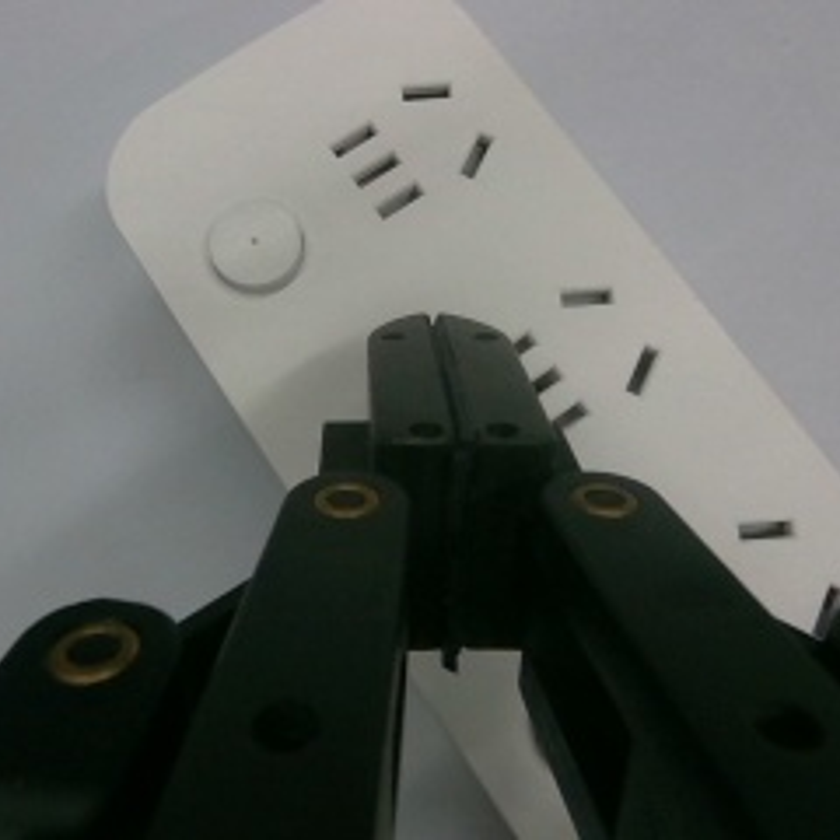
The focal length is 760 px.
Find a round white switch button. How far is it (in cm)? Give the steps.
Location: (257, 246)
Opposite edges: (208, 246), (302, 246)
Size in the image = 302 - 208 = 94 px
Real size ≈ 1.4 cm
Distance from the camera = focal length × real size / size in the image = 760 × 1.4 / 94 = 11.3 cm
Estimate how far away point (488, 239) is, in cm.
11.6
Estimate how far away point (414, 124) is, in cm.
12.1
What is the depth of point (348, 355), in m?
0.113
